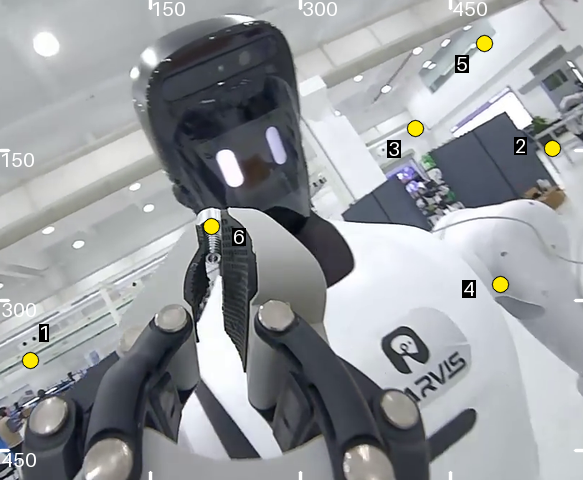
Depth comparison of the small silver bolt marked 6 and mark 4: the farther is mark 4.
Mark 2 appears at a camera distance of 5.13 metres.
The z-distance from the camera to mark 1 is 5.36 metres.
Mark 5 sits 6.35 metres from the camera.
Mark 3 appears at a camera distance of 6.77 metres.
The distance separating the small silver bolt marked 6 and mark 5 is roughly 7.92 metres.
